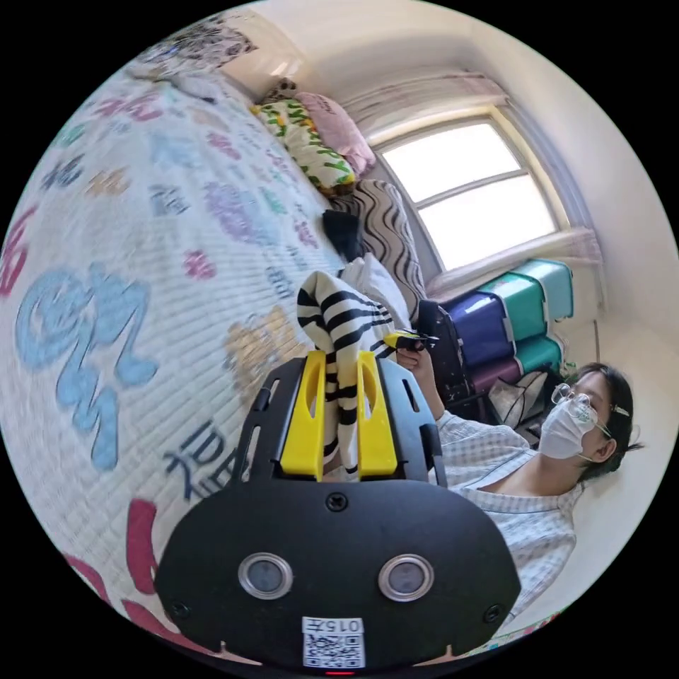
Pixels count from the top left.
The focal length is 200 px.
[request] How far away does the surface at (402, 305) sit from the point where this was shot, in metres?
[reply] Estimated at 0.723 metres.
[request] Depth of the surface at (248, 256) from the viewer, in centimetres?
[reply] Maybe 32.5 centimetres.
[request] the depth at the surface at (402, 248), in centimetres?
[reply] Maybe 116.6 centimetres.
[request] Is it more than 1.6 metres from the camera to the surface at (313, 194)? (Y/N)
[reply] N
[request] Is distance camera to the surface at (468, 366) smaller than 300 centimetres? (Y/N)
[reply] Y
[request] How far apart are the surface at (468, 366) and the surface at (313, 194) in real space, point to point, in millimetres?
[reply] Approximately 1469 millimetres.
